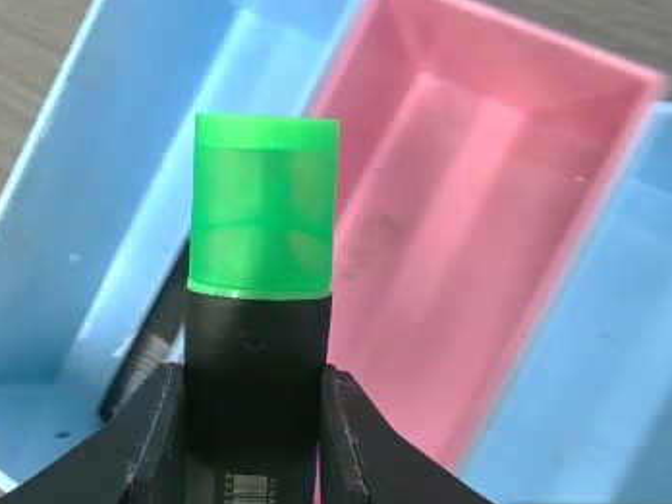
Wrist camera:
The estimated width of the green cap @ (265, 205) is 1.0 in.
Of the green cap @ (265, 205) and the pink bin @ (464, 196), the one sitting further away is the pink bin.
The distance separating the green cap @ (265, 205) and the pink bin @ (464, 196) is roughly 5.4 in.
